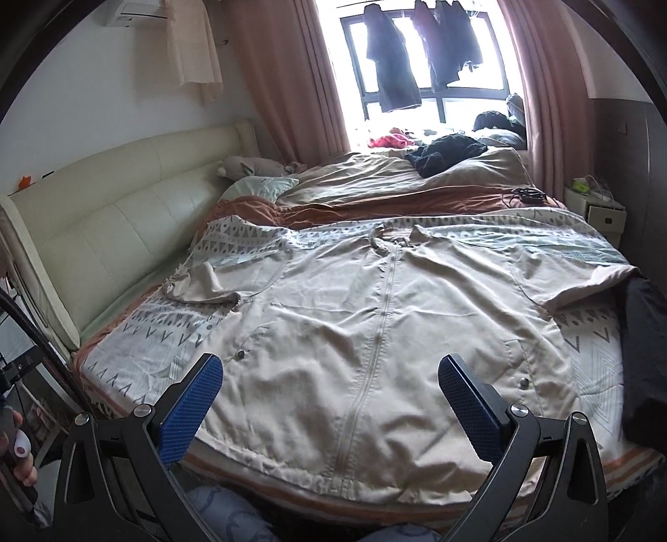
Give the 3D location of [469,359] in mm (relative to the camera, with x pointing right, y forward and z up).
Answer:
(217, 349, -116)

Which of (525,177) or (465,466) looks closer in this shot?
(465,466)

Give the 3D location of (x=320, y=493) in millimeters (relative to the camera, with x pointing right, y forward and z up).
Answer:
(-8, 232, -243)

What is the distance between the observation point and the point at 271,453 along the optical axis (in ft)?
0.941

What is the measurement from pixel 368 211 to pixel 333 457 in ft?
3.259

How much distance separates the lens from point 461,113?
1.829 metres

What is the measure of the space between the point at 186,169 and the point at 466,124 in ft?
7.735

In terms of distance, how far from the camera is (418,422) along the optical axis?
272 mm

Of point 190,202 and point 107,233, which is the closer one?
point 107,233

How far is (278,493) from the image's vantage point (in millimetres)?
245

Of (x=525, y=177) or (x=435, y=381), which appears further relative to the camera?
(x=525, y=177)

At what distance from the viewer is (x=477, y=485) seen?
17.9cm

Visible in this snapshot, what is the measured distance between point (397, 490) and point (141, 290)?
1071 millimetres

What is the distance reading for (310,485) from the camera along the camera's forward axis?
243 millimetres

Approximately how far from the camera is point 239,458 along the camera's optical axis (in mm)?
281

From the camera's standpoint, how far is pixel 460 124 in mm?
1901

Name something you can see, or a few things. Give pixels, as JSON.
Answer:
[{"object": "large beige zip jacket", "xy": [375, 325]}, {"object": "folded black garment", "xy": [644, 359]}, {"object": "bedside table", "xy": [600, 209]}, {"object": "rumpled duvet", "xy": [396, 179]}]

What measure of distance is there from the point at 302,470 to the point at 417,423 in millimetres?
152
